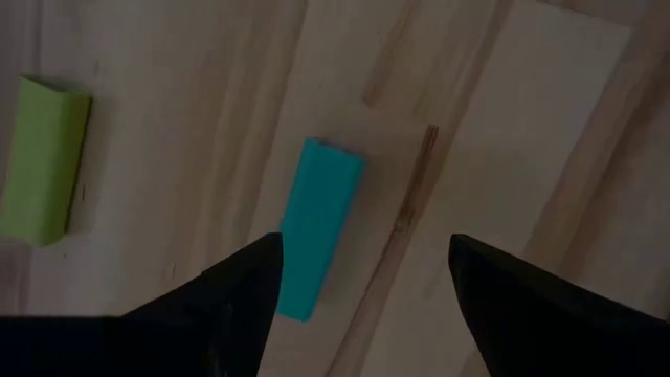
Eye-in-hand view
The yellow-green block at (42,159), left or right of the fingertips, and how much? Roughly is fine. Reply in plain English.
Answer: 0.14 m to the left to line up with the yellow-green block at (42,159).
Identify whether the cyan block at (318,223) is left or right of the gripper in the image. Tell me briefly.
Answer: Left!
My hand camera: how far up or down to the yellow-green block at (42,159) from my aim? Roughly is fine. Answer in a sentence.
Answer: I'd say 0.02 m up.
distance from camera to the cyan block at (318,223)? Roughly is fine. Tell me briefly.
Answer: 0.13 m or so.
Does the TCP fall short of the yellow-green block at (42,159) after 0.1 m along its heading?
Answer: Nope
